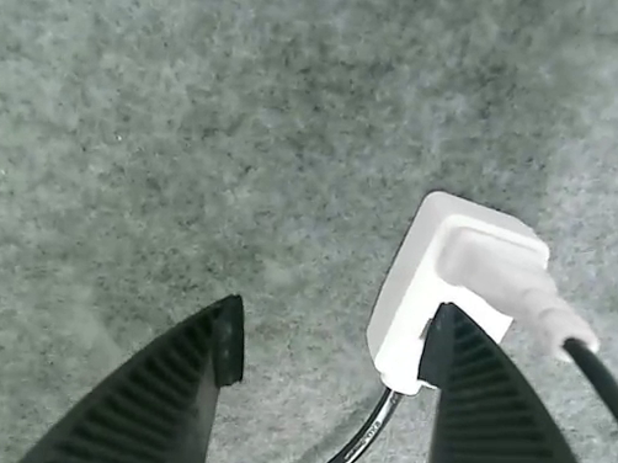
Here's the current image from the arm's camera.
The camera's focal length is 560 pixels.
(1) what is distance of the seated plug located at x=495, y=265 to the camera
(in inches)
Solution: ~4.9 in
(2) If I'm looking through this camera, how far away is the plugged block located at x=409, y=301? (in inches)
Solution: ~5.6 in
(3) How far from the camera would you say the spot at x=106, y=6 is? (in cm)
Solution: ~12.9 cm
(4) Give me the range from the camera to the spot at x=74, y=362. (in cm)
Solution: ~16.9 cm
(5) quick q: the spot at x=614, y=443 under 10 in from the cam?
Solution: Yep
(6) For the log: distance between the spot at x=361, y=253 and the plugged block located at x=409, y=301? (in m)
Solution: ~0.022 m
